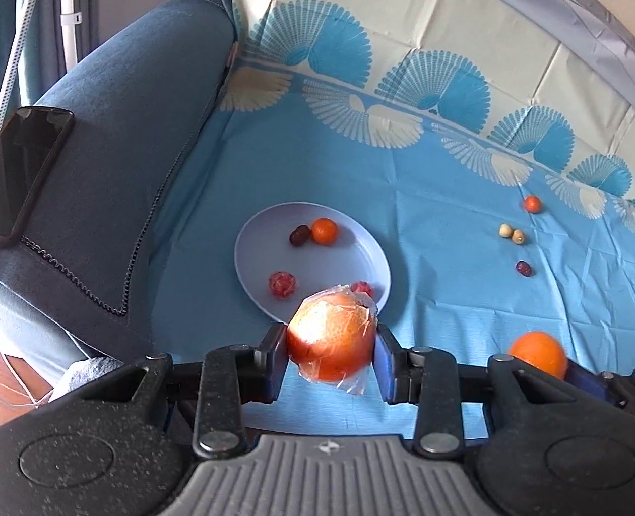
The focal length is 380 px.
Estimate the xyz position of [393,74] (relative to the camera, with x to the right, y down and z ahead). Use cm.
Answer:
(15.5, -37.7, 69.8)

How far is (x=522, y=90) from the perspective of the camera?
0.700 m

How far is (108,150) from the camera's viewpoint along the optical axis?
31.8 cm

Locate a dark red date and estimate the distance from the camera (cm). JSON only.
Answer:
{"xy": [299, 235], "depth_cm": 47.8}

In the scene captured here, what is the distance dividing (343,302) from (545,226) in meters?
0.706

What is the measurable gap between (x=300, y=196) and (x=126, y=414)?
1.620ft

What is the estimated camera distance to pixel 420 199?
24.18 inches

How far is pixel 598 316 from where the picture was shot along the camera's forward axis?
0.556 metres

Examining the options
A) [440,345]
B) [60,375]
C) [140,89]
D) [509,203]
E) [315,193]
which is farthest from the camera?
[509,203]

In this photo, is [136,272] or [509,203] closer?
[136,272]

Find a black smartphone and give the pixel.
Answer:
(9,177)

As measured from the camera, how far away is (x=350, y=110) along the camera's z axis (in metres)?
0.713

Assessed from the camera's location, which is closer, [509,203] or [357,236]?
[357,236]

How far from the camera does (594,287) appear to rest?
0.604 meters

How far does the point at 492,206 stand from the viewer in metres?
0.659

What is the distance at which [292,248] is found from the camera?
0.477 meters

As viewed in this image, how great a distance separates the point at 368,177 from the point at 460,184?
0.199 metres

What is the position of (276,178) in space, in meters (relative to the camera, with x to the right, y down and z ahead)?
(-0.061, -0.118, 0.551)

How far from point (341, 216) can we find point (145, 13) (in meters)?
0.808
